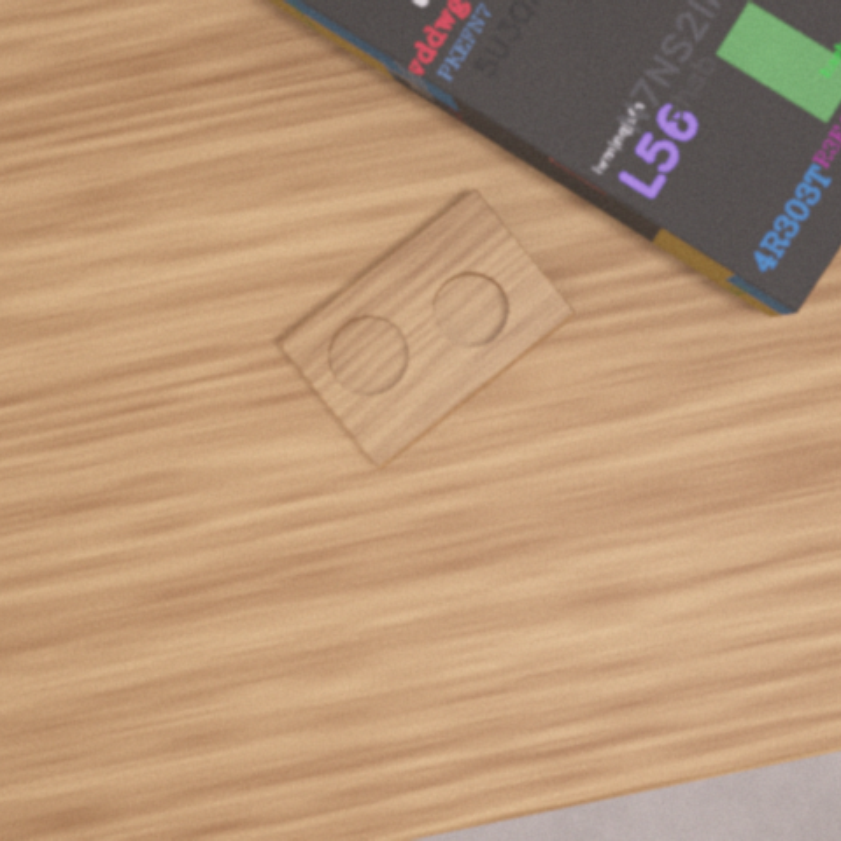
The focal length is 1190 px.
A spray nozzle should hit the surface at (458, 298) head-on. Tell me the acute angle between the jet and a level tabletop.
90°
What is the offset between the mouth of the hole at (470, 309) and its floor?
0.2 inches
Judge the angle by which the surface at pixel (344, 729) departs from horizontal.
0°
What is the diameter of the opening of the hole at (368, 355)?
0.8 inches
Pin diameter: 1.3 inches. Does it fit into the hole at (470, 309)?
no
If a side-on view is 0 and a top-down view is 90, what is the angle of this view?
85°
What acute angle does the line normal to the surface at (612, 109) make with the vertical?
9°
